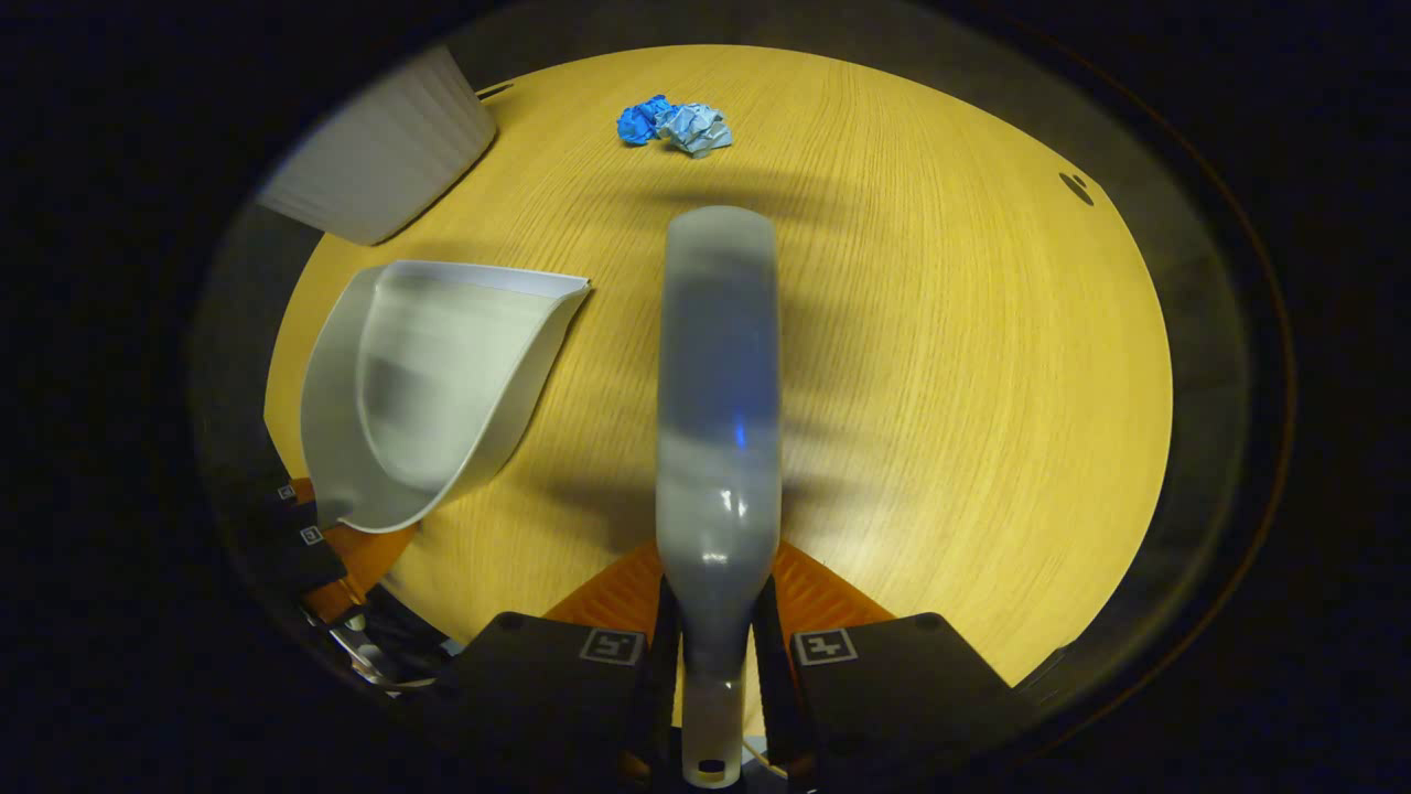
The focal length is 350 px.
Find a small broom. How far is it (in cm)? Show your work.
Position in the image: (717, 408)
Endpoints: (656, 497), (781, 497)
Span in pixels = 781 - 656 = 125 px
True span: about 3.7 cm
Depth = focal length * true span / span in pixels = 350 * 3.7 / 125 = 10.4 cm
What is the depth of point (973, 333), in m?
0.131
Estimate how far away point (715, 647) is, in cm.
9.3
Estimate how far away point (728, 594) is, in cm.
9.2
